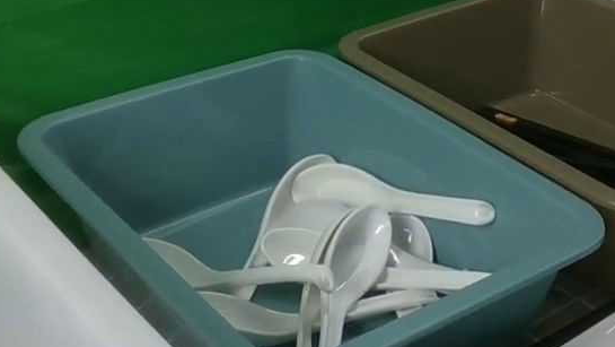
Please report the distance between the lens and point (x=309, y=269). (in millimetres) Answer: 614 millimetres
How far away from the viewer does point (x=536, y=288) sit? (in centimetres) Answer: 54.7 centimetres
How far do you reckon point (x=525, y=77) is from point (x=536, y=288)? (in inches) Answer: 14.3 inches
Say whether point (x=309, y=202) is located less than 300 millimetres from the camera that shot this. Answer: No
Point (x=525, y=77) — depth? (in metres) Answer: 0.874 metres
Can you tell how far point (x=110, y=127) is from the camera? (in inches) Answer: 26.4 inches
